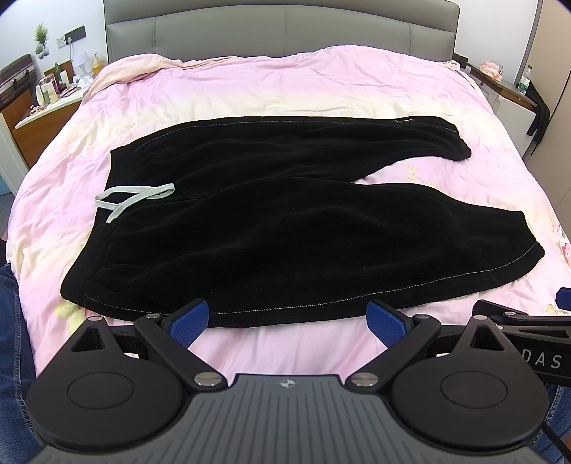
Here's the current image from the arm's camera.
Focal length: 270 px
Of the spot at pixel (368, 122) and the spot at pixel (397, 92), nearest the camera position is the spot at pixel (368, 122).
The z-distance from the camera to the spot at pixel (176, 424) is 45 mm.
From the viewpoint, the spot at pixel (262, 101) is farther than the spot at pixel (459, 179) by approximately 158 mm.
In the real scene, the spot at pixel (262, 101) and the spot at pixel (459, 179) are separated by 553 mm, point to point.
